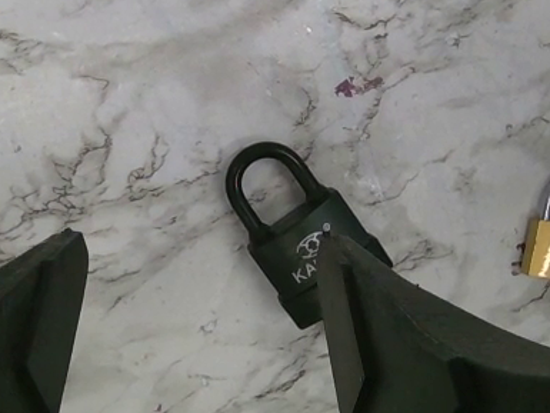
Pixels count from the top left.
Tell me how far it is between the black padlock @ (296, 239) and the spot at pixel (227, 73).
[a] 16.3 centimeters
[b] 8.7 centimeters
b
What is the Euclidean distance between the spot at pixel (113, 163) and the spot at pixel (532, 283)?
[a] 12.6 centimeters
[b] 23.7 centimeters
b
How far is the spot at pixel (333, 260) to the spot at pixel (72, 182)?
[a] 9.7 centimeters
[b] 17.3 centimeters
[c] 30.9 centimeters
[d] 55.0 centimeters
b
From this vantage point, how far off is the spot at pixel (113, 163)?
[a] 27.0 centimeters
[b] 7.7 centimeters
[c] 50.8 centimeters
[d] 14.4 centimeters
a
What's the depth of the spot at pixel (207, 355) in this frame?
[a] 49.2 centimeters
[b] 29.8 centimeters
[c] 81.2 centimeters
b
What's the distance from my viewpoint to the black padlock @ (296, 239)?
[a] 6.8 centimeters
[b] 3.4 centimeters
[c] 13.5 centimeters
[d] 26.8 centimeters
d
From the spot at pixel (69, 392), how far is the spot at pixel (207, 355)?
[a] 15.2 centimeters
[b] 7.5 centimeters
b
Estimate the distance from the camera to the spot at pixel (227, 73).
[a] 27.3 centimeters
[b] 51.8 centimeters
a
